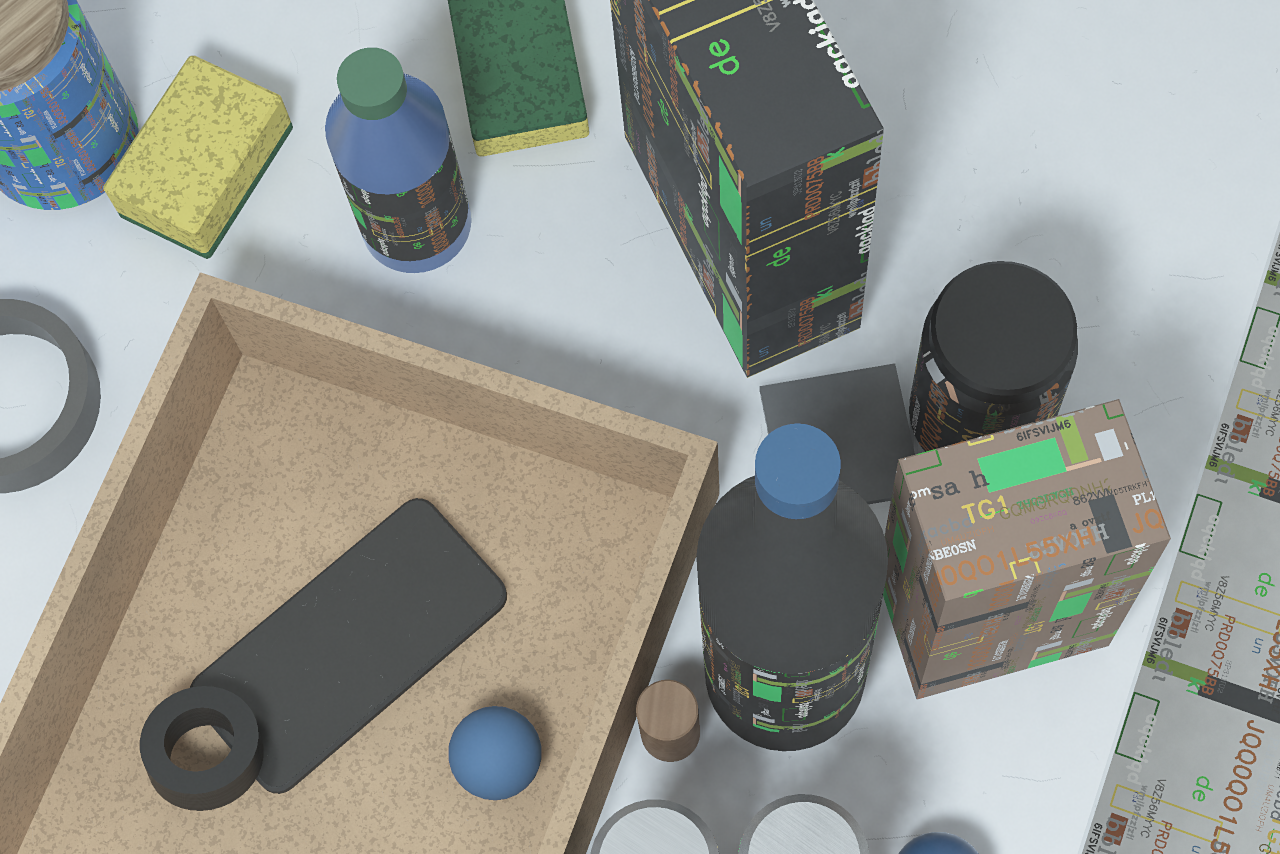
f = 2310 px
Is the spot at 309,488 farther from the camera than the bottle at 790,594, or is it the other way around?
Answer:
The spot at 309,488.
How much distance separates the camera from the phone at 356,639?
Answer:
Around 109.4 cm.
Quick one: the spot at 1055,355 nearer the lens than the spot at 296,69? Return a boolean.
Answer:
True
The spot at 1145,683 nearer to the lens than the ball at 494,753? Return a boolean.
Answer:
False
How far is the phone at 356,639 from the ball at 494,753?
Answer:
Around 10.0 cm.
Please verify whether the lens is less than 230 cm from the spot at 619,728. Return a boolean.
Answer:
True
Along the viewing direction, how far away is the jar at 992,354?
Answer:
Around 101.9 cm.
